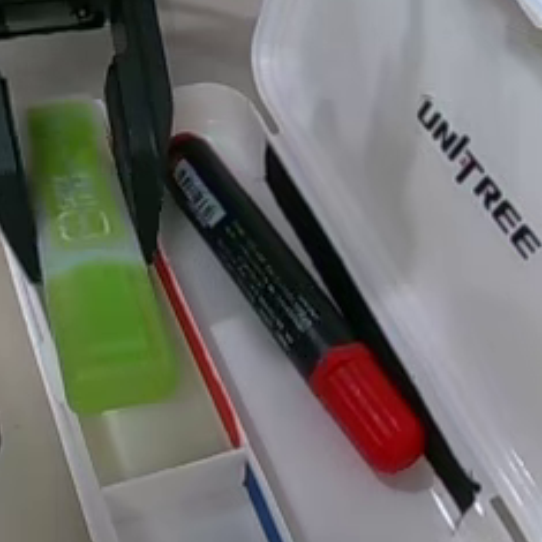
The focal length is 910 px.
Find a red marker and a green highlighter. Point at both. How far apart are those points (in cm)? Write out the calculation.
Red marker: pixel (337, 367), depth: about 23.5 cm
Green highlighter: pixel (114, 347), depth: about 22.1 cm
Gap in the image plane: about 5.6 cm
Depth gap = 23.5 - 22.1 = 1.4 cm
Distance = sqrt(gap in the image plane^2 + depth gap^2) = sqrt(5.6^2 + 1.4^2) = 5.8 cm
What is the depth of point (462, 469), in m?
0.220
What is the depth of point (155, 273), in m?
0.267
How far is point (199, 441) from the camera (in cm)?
23.8
